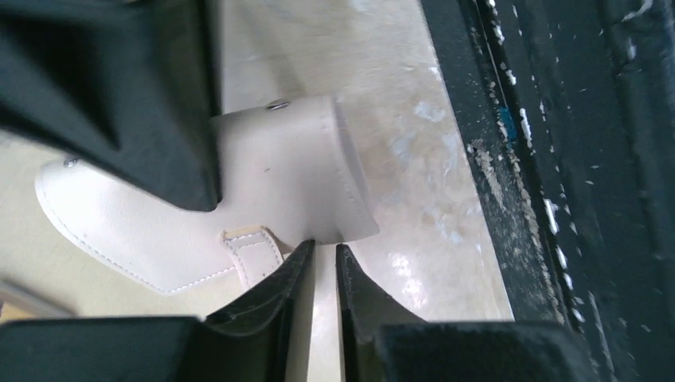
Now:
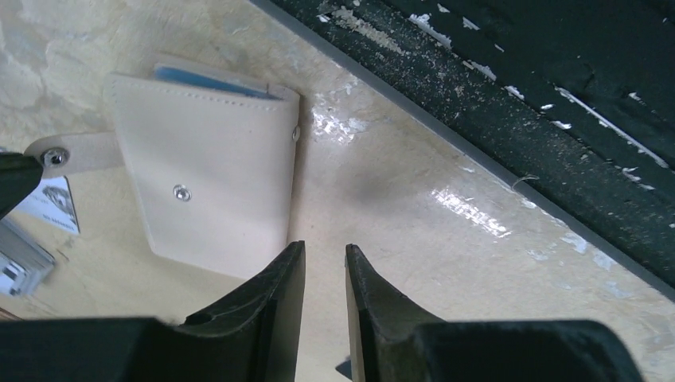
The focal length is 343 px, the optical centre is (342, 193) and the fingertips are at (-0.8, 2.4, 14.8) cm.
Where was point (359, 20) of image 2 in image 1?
[491, 167]
